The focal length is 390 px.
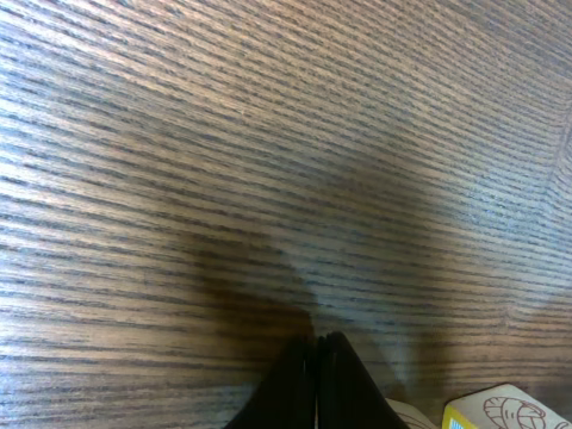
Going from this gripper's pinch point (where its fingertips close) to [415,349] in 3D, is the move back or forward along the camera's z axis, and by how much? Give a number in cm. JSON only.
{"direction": "forward", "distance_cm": 1.9}

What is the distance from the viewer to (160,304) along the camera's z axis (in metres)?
0.09

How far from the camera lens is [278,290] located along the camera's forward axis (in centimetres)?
9.4

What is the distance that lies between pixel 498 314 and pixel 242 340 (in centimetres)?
8.7

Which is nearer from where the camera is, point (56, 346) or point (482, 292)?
point (56, 346)

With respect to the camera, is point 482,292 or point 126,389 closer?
point 126,389

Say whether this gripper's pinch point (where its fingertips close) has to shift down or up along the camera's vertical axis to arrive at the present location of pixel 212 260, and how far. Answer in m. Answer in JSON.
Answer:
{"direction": "up", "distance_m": 0.024}

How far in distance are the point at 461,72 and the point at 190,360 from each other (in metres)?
0.10

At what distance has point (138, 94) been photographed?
7.6 cm

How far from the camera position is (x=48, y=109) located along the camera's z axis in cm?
7.2

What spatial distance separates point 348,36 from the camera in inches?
3.45

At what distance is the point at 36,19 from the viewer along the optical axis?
6.9 centimetres

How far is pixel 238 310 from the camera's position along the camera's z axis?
9.1cm

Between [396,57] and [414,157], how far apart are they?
26 millimetres

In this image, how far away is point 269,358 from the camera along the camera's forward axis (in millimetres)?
97

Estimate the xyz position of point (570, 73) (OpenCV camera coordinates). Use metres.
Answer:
(0.090, -0.045, 0.114)

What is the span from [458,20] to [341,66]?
1.45 inches

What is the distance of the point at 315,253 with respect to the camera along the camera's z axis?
0.313ft

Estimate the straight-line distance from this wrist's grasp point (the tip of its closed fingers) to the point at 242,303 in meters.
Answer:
0.02

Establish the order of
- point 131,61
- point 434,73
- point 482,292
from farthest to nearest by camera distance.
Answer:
point 482,292, point 434,73, point 131,61

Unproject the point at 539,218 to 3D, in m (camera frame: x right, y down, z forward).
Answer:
(0.085, 0.001, 0.122)

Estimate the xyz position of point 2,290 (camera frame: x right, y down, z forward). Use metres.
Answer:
(-0.051, 0.014, 0.075)

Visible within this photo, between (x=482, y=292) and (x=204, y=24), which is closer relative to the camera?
(x=204, y=24)

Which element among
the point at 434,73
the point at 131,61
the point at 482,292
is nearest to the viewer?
the point at 131,61

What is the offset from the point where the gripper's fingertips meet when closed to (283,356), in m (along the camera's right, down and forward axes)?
(-0.008, -0.005, -0.017)

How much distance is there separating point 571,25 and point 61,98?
13.8 centimetres

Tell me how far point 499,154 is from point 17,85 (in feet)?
0.38
